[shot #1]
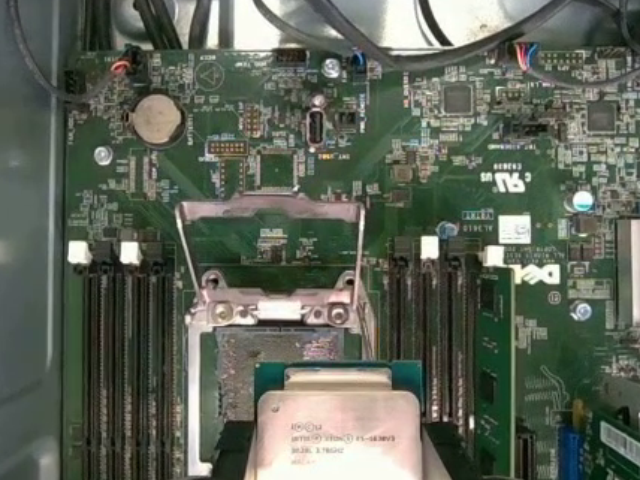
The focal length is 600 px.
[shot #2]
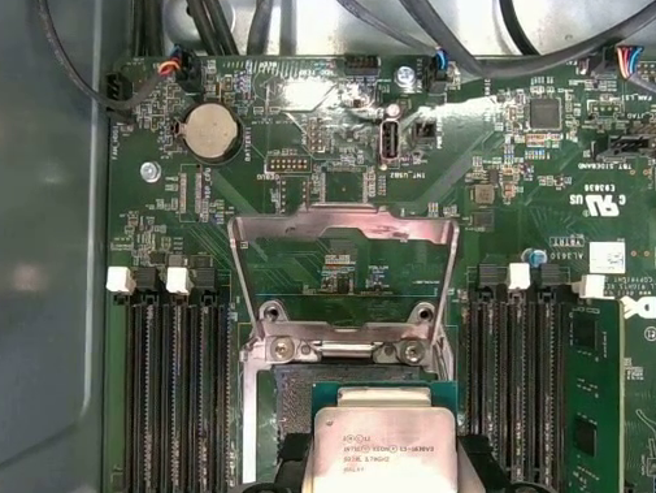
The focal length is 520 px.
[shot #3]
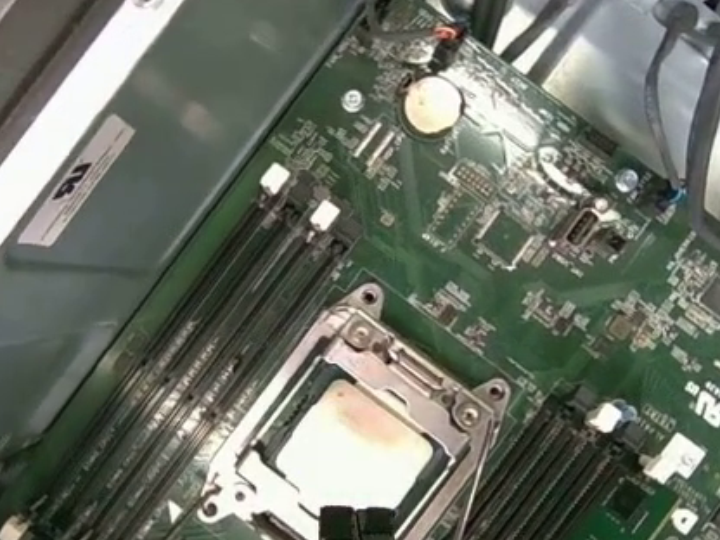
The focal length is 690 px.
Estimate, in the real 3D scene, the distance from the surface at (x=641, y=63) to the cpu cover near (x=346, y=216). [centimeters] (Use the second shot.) Roughly 12.3 centimetres.
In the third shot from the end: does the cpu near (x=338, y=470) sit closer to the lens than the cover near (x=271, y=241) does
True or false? True.
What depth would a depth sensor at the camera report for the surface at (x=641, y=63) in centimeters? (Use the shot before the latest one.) Roughly 18.5 centimetres.
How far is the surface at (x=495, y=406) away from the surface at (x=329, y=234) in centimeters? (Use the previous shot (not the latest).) Roughly 8.6 centimetres.
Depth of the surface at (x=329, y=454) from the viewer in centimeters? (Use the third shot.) Roughly 23.3 centimetres.
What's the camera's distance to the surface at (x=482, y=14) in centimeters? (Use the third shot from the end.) Roughly 25.3 centimetres.
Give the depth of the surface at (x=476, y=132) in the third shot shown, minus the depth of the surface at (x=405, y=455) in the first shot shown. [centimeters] 9.0 centimetres.
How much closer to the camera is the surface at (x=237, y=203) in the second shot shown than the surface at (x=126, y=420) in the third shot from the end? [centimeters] 5.0 centimetres.
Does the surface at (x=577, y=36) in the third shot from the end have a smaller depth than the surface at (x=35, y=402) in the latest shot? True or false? False.
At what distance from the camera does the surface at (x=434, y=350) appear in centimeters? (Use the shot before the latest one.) Roughly 18.2 centimetres.
